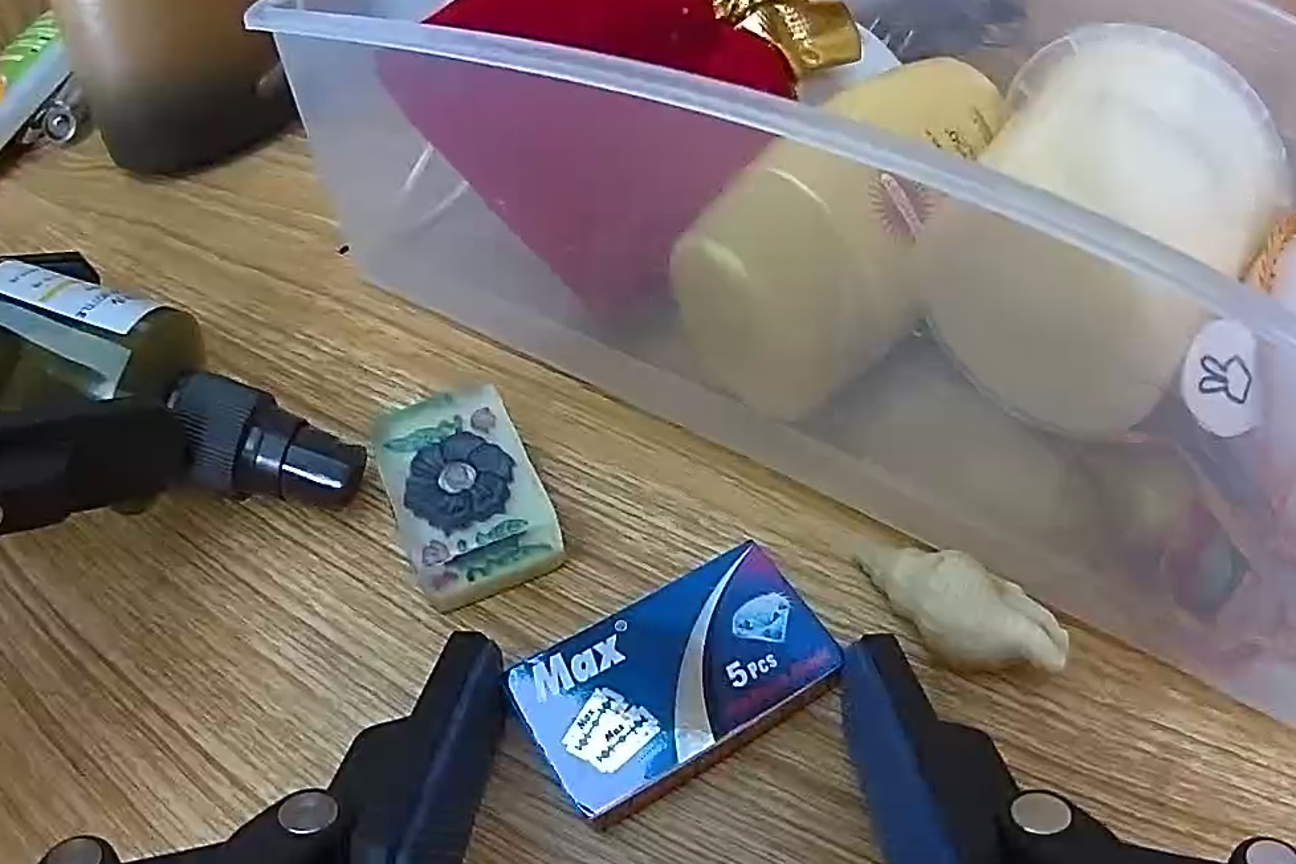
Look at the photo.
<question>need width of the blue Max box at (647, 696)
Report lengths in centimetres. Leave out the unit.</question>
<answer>2.6</answer>
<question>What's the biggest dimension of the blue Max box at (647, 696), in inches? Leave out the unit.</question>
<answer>1.8</answer>
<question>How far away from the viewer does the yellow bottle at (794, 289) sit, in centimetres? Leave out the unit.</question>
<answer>11.0</answer>
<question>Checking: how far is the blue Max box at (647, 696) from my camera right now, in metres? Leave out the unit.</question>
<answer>0.115</answer>
